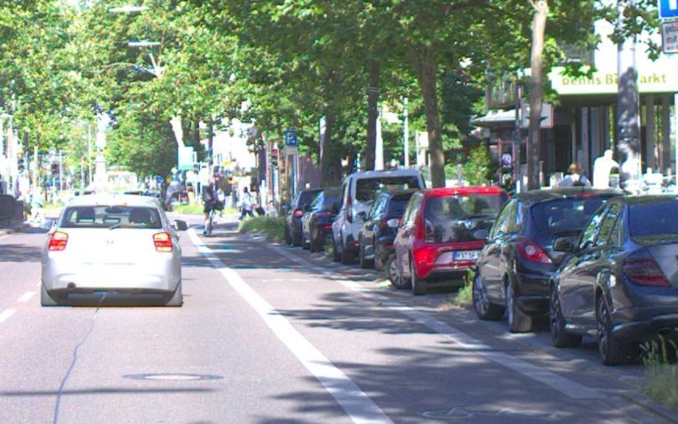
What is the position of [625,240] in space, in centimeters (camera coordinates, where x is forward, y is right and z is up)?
(2372, 246, -25)

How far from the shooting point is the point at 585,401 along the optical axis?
62.6ft

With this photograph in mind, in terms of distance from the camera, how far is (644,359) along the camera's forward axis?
22.9 metres

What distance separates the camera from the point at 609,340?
2634 centimetres

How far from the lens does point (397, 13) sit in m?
46.5

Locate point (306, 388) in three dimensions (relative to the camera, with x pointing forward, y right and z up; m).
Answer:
(19.81, -0.23, -1.27)

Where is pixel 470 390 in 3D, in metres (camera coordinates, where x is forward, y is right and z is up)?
(19.93, 0.95, -1.28)

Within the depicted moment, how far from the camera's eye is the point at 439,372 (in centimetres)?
2208

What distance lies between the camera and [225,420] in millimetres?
17334

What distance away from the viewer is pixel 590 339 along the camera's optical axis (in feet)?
83.9

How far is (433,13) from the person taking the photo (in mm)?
46273

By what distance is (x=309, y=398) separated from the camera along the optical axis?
19105mm
